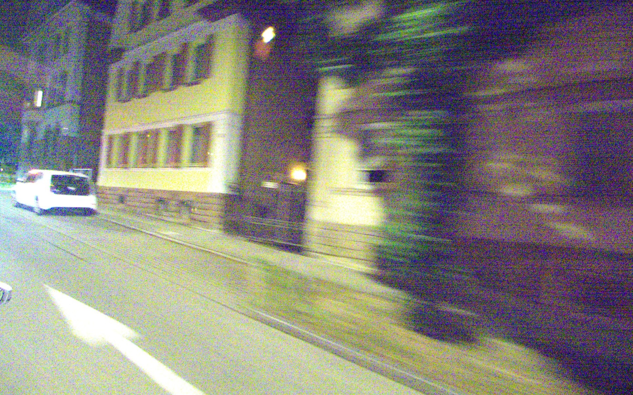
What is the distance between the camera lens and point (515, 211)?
236 inches

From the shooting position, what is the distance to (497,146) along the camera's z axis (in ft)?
20.4

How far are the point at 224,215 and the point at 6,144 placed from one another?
7532cm

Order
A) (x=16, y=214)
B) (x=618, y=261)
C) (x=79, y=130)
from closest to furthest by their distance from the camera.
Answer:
(x=618, y=261) → (x=16, y=214) → (x=79, y=130)

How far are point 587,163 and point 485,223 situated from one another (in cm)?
187

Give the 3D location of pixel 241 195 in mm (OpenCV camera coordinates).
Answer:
(-2698, -380, 11524)

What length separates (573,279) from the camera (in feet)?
18.4

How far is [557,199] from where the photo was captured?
5.63 m

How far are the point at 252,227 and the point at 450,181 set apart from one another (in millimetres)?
7432

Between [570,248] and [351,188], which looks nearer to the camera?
[570,248]

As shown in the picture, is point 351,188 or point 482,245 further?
point 351,188

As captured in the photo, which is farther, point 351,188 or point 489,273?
point 351,188

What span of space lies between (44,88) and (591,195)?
29150 mm

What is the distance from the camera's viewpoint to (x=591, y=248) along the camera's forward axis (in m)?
5.37

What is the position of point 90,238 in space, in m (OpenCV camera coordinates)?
(-5.73, 0.78, 8.21)

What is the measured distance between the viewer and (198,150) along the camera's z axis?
491 inches

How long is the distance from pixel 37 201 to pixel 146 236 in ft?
14.9

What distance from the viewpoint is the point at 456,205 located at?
12.1 feet

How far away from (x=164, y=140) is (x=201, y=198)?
12.2ft

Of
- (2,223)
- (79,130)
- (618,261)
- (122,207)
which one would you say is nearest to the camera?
(618,261)

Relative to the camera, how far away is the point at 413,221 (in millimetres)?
3892

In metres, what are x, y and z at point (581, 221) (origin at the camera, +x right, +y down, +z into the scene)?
(4.40, 0.24, 5.44)

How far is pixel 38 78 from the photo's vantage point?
2178 centimetres
